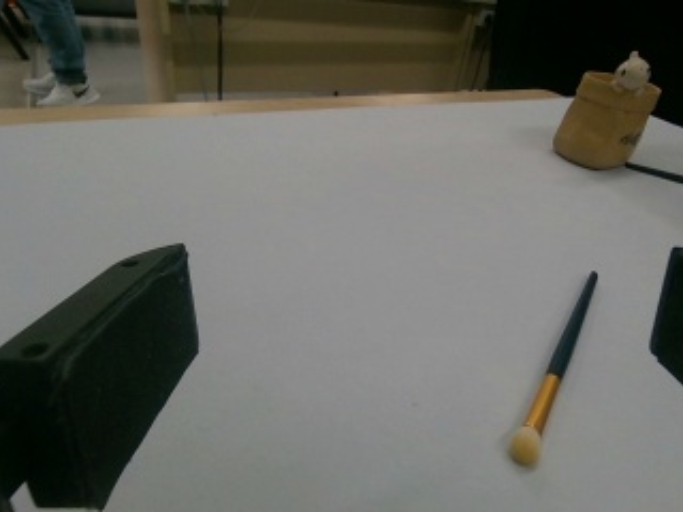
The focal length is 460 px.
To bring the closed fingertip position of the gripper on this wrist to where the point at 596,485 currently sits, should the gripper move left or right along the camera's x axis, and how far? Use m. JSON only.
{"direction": "right", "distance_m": 0.078}

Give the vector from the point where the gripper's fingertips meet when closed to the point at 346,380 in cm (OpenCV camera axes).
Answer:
(-1.6, 5.1, 8.8)

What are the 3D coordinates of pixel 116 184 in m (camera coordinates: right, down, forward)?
(-0.146, -0.047, 0.313)

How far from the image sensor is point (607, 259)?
30.2 cm

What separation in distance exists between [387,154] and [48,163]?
0.832 ft

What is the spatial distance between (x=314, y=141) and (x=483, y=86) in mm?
1781

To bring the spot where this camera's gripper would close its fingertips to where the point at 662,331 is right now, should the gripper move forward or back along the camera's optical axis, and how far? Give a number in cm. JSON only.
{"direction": "back", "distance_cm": 2.3}

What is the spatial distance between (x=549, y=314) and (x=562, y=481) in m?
0.100

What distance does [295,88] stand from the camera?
1.711 meters

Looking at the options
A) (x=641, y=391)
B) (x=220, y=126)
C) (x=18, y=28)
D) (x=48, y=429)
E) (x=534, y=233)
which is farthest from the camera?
(x=18, y=28)

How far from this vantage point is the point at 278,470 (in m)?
0.163

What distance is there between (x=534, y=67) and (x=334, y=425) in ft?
4.988

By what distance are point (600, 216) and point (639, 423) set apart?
208 mm

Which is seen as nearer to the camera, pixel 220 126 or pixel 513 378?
pixel 513 378

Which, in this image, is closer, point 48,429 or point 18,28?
point 48,429

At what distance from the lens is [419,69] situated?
6.217 feet

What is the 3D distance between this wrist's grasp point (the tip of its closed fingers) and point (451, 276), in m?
0.164

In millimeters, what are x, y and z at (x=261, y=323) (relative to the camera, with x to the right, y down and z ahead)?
(-37, 32, 222)

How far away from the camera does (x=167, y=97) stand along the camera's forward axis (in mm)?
1618

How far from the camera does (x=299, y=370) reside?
201 mm

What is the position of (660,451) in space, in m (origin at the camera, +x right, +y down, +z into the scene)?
(0.132, 0.081, 0.181)

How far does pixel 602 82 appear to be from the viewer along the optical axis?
1.332ft

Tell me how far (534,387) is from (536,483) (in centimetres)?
4.7

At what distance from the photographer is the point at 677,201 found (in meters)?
0.394

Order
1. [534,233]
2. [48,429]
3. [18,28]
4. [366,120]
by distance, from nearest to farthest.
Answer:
[48,429]
[534,233]
[366,120]
[18,28]

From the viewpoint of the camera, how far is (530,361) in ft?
0.709

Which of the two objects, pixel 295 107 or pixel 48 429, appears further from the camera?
pixel 295 107
